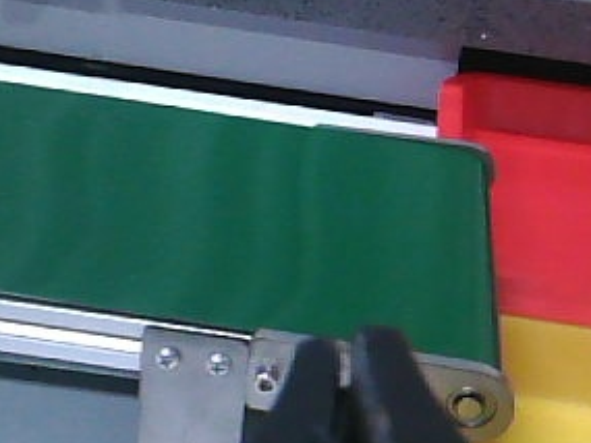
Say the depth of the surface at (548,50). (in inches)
22.6in
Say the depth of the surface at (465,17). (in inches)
22.6in
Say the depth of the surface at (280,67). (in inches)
24.5in
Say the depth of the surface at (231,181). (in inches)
15.6in
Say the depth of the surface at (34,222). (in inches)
14.0in
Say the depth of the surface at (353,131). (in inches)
17.4in
